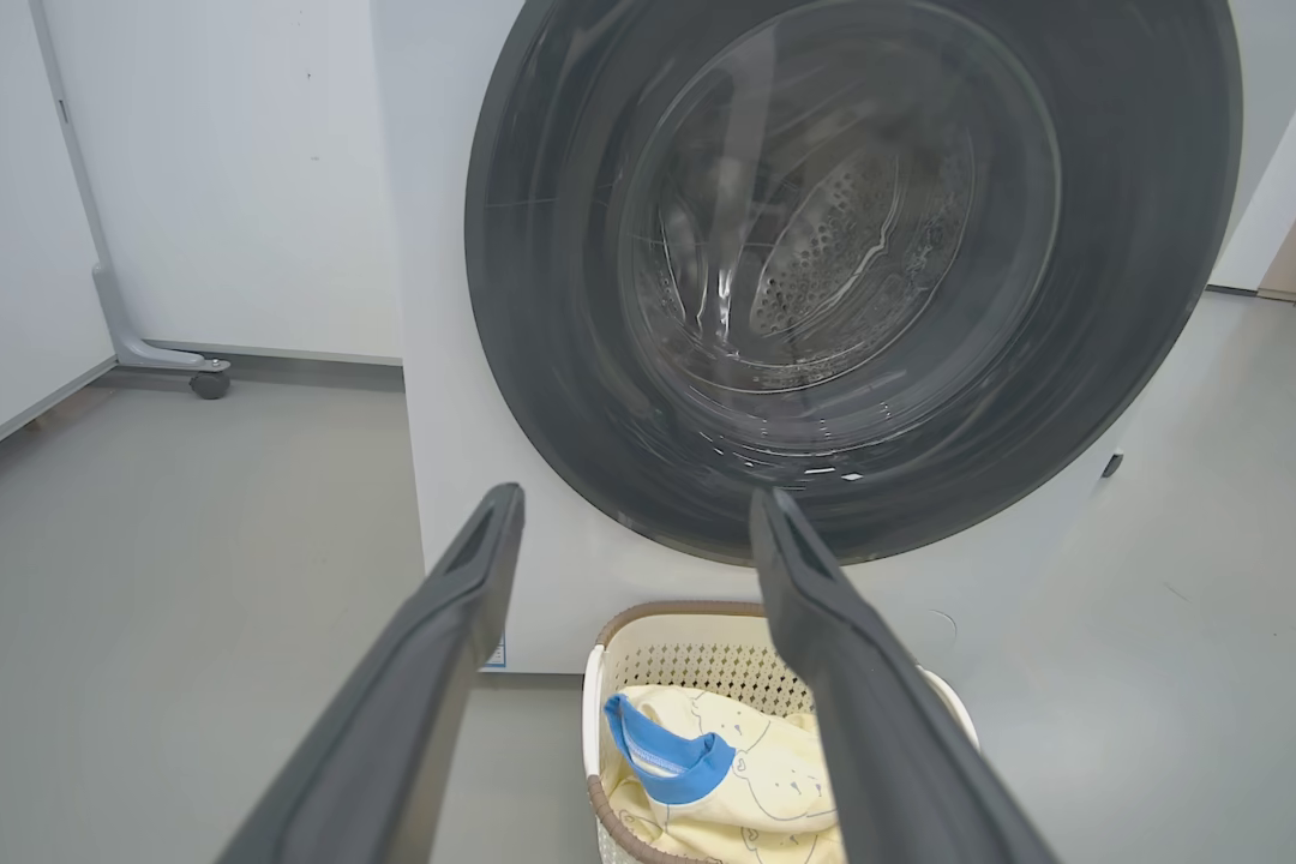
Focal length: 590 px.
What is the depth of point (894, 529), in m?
0.457
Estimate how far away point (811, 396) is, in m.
0.477
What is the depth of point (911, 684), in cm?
6.7
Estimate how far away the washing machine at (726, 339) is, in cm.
39.3
